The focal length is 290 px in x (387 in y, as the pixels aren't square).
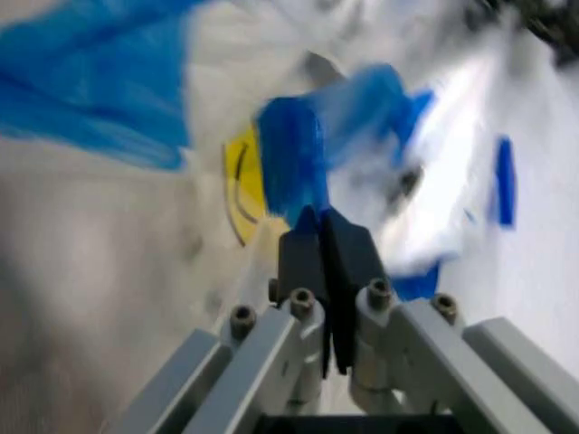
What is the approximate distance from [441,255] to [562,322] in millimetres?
122

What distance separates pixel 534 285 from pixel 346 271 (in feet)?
0.722

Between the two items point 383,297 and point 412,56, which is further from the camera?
point 412,56

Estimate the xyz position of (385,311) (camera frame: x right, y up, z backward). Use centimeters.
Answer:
(2.9, -2.1, -8.7)

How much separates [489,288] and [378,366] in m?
0.206

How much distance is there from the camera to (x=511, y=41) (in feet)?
0.720

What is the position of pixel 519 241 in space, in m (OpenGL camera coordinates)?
(0.186, -0.015, -0.233)

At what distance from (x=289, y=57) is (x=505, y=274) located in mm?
233

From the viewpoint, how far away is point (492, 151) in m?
0.204

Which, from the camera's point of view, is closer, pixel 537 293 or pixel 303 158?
pixel 303 158

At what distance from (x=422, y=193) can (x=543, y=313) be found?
14.0 centimetres

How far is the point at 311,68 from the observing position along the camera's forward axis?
271mm

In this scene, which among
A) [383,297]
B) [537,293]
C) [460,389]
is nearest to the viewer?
[460,389]

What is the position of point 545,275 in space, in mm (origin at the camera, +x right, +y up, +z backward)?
(202, -34, -227)

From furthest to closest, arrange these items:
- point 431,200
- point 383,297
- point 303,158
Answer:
point 431,200, point 303,158, point 383,297

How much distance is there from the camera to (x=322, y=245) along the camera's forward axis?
121 mm

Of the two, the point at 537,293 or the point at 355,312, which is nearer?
the point at 355,312

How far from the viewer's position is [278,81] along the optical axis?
28.1 cm

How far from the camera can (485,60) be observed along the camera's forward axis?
0.209 meters

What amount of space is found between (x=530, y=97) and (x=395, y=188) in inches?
5.80

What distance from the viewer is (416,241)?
181mm

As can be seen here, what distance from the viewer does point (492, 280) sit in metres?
0.239

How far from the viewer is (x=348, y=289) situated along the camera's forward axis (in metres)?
0.093
